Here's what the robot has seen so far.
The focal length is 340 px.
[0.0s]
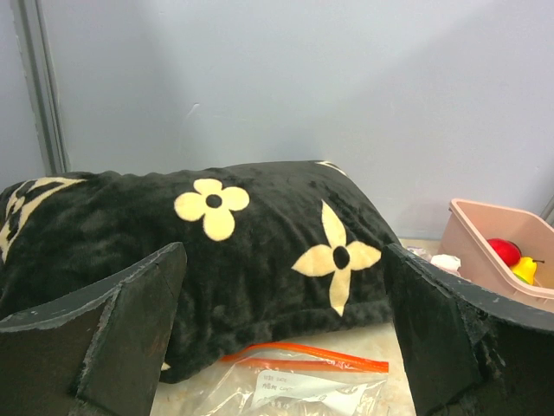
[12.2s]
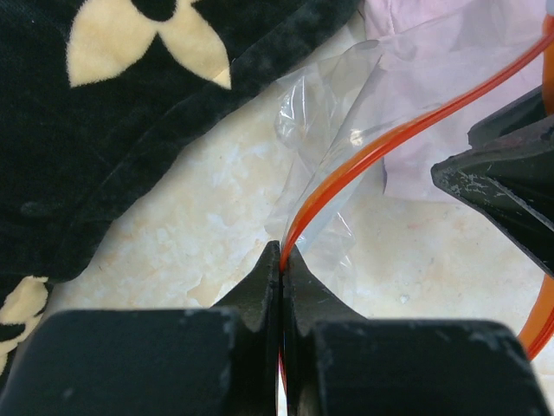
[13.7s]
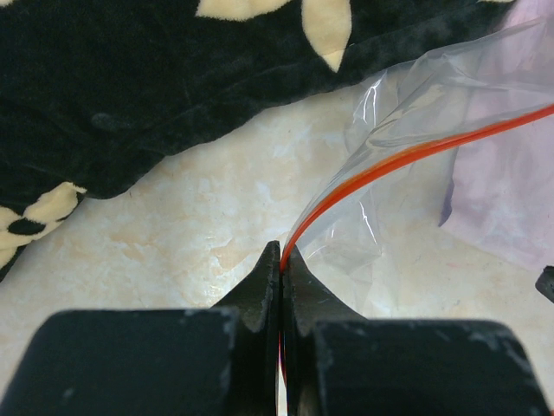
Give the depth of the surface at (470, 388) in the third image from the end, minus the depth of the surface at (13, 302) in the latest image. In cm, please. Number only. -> -32.5
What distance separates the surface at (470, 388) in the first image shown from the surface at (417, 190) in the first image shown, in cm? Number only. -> 81.0
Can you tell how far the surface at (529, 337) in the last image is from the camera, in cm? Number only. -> 30.4
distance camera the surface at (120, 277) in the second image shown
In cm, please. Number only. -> 38.5
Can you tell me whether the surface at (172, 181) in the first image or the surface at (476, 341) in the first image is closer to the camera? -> surface at (476, 341) in the first image
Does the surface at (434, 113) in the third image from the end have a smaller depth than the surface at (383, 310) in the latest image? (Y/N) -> N
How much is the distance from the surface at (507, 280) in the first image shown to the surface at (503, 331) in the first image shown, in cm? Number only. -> 57.2
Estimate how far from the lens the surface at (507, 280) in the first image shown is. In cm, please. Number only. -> 53.5
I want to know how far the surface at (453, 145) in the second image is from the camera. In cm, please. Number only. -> 30.0
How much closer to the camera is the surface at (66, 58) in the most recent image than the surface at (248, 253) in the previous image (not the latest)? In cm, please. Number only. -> 13.2
